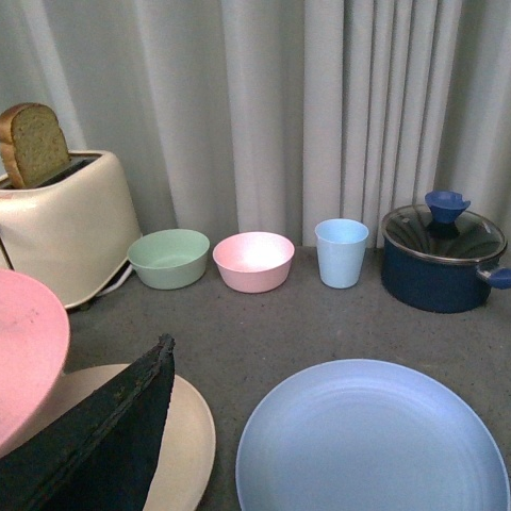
**To put the light blue plate at (348, 435) at the image centre by sliding the object itself, should it move left or right?**
Left.

**The light blue plate at (348, 435) would vanish from the frame earliest under a pan in which direction, left or right?**
Left.

